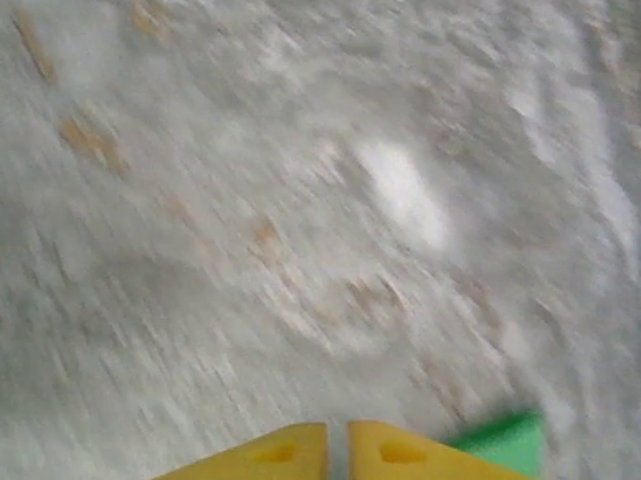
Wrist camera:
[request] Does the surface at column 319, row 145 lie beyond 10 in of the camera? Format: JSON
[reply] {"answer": false}
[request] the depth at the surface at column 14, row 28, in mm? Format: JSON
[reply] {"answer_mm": 84}
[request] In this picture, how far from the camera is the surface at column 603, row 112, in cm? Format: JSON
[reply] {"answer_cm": 16.4}
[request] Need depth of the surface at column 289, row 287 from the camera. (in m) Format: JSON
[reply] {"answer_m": 0.119}
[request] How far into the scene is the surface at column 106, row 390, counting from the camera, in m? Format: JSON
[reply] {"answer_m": 0.103}
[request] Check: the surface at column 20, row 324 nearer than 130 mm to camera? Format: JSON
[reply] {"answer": true}
